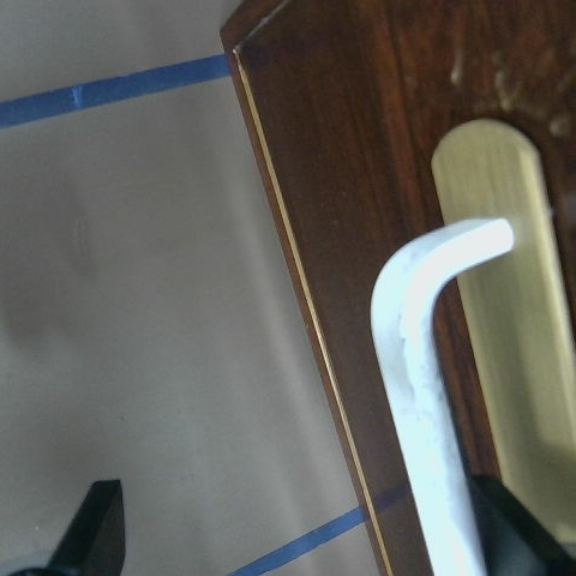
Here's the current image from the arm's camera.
Suppose a robot drags the slim white handle at (423,395) a little to the right. Relative to the image, is that toward the centre or away from the centre?
away from the centre
Were the slim white handle at (423,395) exchanged with an item placed at the very middle of the picture, in which direction, left or right, would the item be carried?
right
